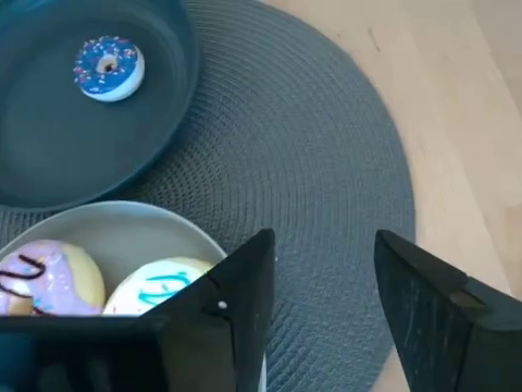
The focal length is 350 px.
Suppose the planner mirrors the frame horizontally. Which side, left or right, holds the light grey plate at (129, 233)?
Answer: right
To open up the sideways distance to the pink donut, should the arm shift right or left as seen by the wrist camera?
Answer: right
